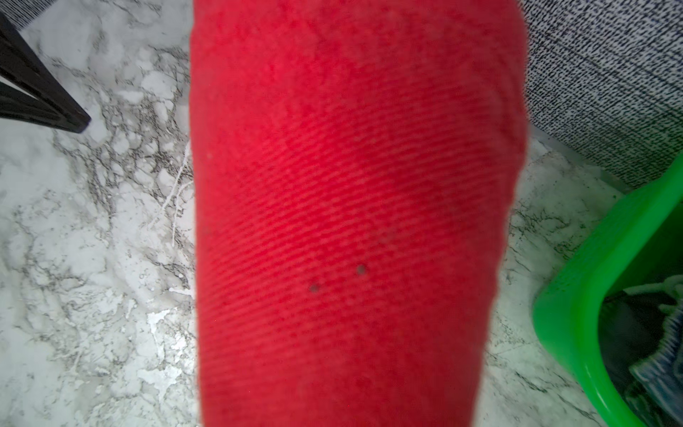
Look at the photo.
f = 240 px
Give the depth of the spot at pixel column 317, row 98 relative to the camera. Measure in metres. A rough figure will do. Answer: Roughly 0.06 metres from the viewpoint.
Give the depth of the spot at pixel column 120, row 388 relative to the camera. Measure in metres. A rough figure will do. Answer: Roughly 0.26 metres from the viewpoint.
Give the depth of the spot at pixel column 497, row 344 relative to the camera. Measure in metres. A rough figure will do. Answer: Roughly 0.25 metres from the viewpoint.
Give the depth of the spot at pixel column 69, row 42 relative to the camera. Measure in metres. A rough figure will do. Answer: Roughly 0.38 metres from the viewpoint.
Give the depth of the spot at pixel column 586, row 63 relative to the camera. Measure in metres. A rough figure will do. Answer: Roughly 0.23 metres from the viewpoint.
